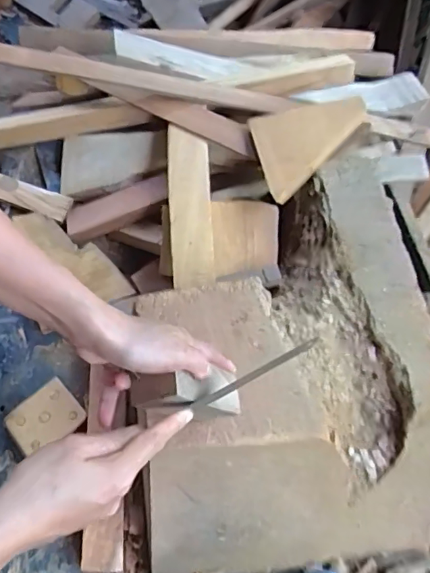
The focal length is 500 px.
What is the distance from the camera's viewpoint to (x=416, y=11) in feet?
5.042

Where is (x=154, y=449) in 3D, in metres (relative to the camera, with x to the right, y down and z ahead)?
(-0.048, 0.123, 0.373)

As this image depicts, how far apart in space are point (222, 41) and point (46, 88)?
0.318 metres

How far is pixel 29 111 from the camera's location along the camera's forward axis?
775 mm

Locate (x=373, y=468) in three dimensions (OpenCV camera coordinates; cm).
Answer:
(15.8, 19.2, 56.3)

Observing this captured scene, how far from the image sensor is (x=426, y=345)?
591 millimetres

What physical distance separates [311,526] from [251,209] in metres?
0.390

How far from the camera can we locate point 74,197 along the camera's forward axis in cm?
74.5

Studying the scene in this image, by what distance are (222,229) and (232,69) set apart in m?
0.305

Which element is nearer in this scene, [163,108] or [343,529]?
[343,529]

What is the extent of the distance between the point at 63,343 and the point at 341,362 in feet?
1.169

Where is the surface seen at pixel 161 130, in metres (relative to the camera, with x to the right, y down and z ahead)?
(-0.084, -0.223, 0.735)

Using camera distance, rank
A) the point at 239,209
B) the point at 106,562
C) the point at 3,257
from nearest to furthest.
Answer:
1. the point at 3,257
2. the point at 106,562
3. the point at 239,209

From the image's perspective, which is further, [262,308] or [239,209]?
[239,209]

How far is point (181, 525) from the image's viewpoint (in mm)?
533

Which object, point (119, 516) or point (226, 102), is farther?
point (226, 102)

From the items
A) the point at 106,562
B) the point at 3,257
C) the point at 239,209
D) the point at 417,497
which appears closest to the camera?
the point at 3,257

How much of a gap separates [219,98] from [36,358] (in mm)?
445

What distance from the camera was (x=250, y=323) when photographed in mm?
559

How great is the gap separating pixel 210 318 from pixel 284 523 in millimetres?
235

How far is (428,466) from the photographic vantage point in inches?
22.66

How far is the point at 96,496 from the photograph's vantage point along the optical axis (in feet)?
1.073

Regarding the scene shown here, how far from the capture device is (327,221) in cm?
64.6
